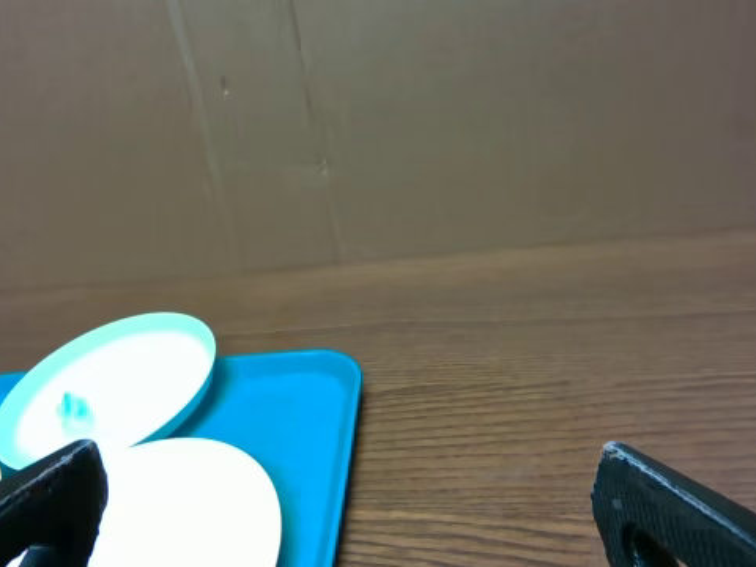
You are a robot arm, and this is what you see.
gripper advance to level with the tray at <318, 426>: 22.8 centimetres
the tray at <318, 426> offset left or right: left: 2.2 centimetres
